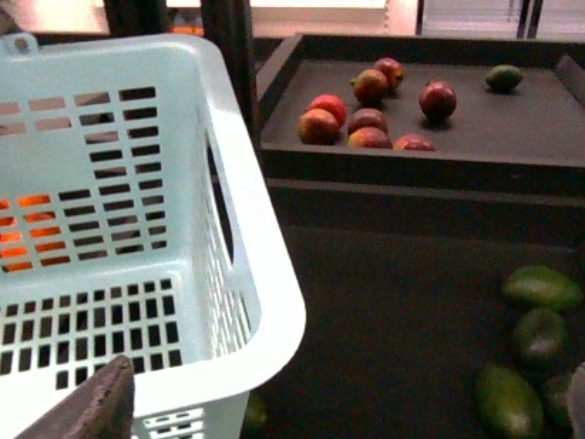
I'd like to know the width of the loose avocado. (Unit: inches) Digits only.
3.3
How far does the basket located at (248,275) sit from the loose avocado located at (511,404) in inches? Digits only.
15.4
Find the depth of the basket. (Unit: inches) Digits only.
9.6
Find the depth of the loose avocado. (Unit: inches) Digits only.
21.1
